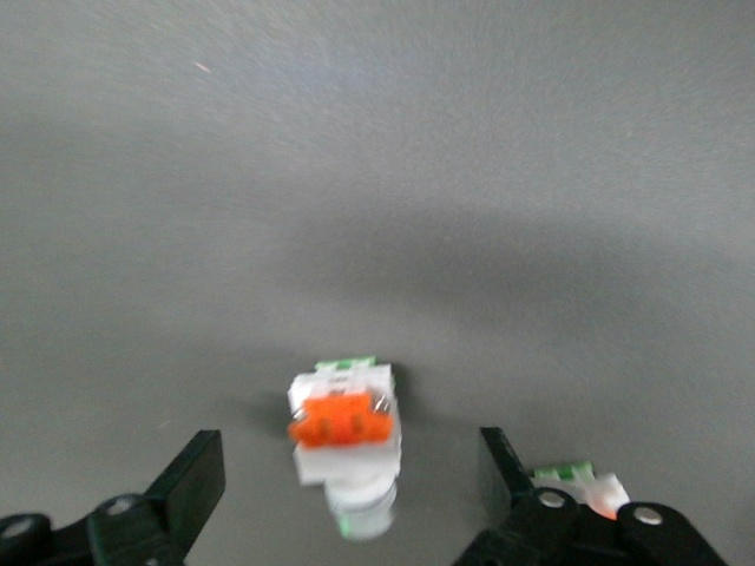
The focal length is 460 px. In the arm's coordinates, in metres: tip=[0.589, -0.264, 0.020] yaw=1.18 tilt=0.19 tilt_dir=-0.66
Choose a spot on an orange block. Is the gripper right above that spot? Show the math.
Orange block: at (343, 434)
Going straight down, the gripper lands at: (352, 460)
Gap right in the image ≈ -0.002 m
Gap up in the image ≈ 0.013 m
Image right, in the arm's axes = (cos(yaw), sin(yaw)) = (cos(1.18), sin(1.18)) = (0.381, 0.925)
Image up, in the arm's axes = (-sin(yaw), cos(yaw)) = (-0.925, 0.381)
Move = gap right * image right + gap up * image up = -0.002 * (0.381, 0.925) + 0.013 * (-0.925, 0.381) = (-0.013, 0.003) m
Target = tip + move = (0.589, -0.264) + (-0.013, 0.003) = (0.576, -0.261) m
Length of the move = sqrt((-0.013)^2 + 0.003^2) = 0.013 m
Lined up (within 0.02 m)? 0.013 < 0.02, so yes
